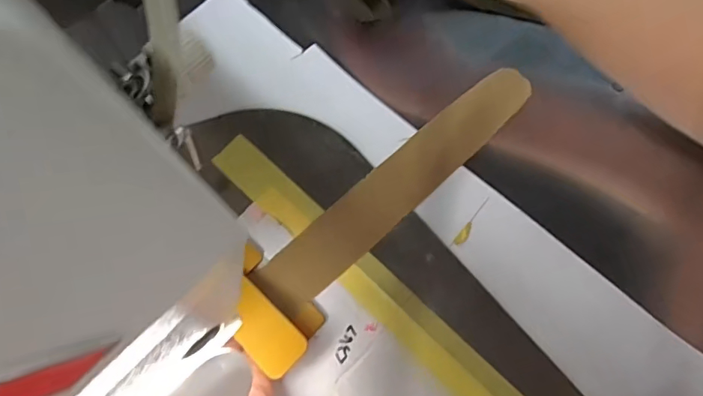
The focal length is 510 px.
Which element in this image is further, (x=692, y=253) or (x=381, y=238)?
(x=692, y=253)

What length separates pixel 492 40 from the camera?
0.38 metres

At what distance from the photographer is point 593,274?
0.948 feet

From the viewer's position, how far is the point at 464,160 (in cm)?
31.3

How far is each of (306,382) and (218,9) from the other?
244 mm

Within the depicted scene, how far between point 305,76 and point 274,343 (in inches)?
6.62

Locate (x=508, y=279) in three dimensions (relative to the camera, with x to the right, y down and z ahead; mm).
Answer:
(88, 46, 287)

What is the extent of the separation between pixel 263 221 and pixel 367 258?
6.4 centimetres

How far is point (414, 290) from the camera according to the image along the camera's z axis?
0.939 feet

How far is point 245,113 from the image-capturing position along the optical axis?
12.55 inches

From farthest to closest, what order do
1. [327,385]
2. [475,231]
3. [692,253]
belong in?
[692,253]
[475,231]
[327,385]

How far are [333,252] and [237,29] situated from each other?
6.40 inches

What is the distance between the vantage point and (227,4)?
345 mm

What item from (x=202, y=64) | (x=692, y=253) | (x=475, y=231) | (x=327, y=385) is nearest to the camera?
(x=202, y=64)

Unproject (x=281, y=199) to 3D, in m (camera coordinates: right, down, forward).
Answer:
(-0.041, 0.001, 0.300)

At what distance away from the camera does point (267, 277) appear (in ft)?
0.93

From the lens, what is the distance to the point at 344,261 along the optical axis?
28.9 cm

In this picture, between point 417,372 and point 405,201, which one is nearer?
point 417,372

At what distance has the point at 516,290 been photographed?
0.29m

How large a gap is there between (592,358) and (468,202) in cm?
10.7

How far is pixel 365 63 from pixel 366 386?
25.6 cm

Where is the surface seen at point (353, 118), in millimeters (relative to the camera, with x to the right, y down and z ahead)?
(1, -50, 319)

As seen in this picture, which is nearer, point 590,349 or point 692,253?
point 590,349
